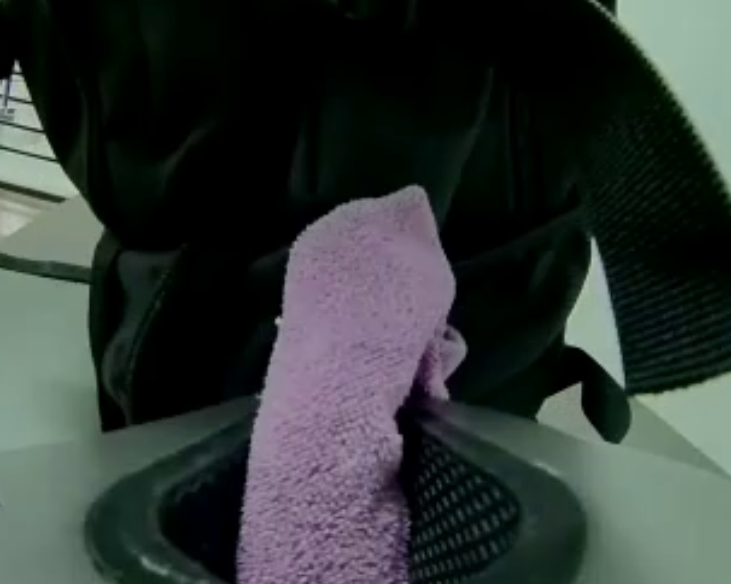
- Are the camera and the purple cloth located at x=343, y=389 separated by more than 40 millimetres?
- Yes.
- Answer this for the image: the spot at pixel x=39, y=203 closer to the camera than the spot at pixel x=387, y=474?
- No.
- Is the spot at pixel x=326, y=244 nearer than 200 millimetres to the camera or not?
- Yes.
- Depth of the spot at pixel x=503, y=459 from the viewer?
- The camera is 71 millimetres from the spot at pixel x=503, y=459.
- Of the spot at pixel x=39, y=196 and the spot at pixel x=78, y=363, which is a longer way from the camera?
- the spot at pixel x=39, y=196
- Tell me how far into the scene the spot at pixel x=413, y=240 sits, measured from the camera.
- Approximately 100 millimetres.
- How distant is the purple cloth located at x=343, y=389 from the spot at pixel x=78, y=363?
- 240 millimetres
